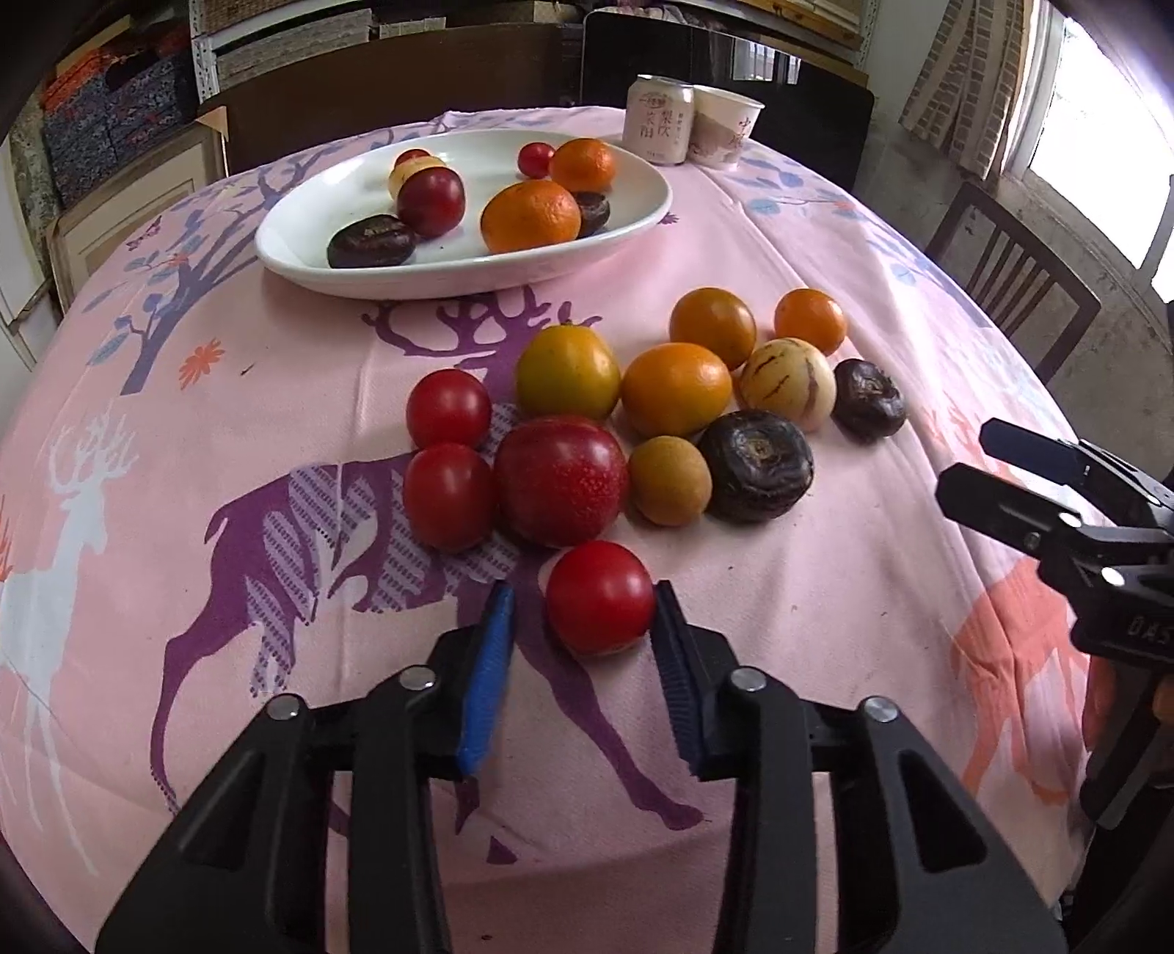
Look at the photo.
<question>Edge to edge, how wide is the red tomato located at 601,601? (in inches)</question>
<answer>approximately 1.1 inches</answer>
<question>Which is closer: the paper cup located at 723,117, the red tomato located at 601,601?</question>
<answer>the red tomato</answer>
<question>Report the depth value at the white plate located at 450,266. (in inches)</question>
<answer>approximately 6.1 inches</answer>
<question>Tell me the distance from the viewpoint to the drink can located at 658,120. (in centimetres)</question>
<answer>approximately 30.7 centimetres</answer>
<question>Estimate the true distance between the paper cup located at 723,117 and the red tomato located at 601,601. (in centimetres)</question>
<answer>approximately 44.1 centimetres</answer>
